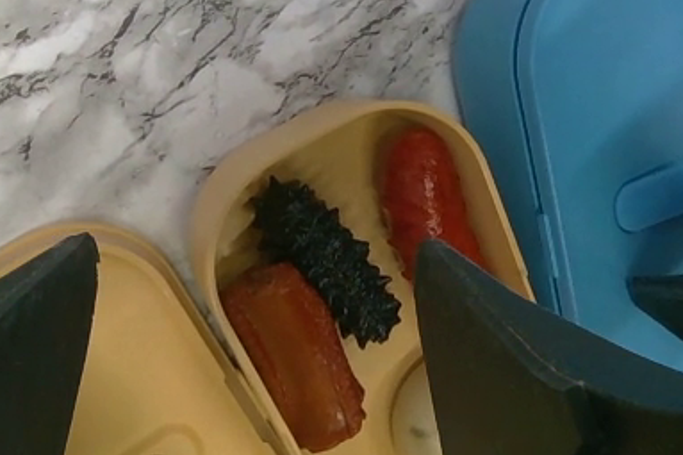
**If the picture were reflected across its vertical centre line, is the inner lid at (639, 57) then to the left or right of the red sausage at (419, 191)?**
left

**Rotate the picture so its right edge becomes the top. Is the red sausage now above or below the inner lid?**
below

